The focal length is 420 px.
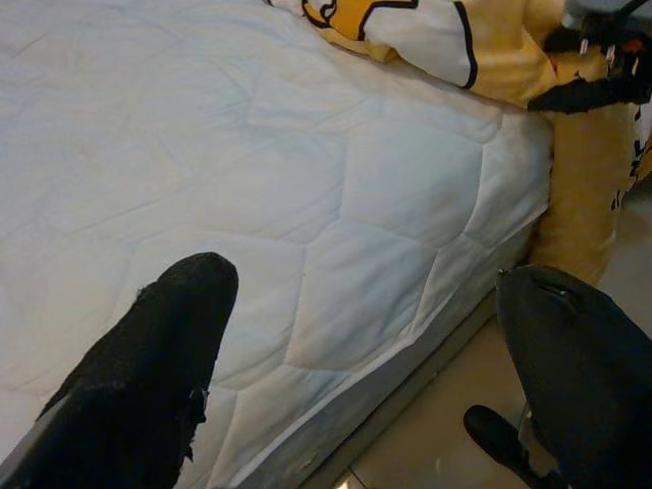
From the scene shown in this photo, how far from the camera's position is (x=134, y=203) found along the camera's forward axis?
0.337m

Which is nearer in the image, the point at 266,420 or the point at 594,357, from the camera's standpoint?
the point at 594,357

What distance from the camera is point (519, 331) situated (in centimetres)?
9.0

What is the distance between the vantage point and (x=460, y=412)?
821 mm

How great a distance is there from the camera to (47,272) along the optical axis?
0.309 m

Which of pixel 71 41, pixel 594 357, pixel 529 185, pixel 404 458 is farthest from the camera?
pixel 404 458

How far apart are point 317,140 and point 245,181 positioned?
2.82 inches

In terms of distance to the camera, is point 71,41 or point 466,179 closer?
point 466,179

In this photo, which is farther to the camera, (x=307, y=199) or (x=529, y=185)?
(x=529, y=185)

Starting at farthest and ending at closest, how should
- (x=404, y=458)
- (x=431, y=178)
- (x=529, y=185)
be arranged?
(x=404, y=458), (x=529, y=185), (x=431, y=178)

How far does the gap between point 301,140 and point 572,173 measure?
0.887 ft

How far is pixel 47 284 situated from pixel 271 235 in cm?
16.5

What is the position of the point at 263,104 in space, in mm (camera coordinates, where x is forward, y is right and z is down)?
(382, -59, -130)

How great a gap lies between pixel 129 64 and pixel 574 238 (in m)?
0.522

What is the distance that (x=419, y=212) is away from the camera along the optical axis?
34.4 centimetres

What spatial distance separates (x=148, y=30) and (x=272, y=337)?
15.03 inches

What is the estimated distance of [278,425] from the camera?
12.19 inches

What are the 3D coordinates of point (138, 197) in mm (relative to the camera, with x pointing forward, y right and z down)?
(340, -155, -41)

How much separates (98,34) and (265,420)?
17.90 inches

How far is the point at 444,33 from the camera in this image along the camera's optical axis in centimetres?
34.5

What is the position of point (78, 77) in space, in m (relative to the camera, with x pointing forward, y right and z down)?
(0.430, -0.257, -0.175)

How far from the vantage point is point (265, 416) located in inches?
11.81

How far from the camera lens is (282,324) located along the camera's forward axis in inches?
11.79
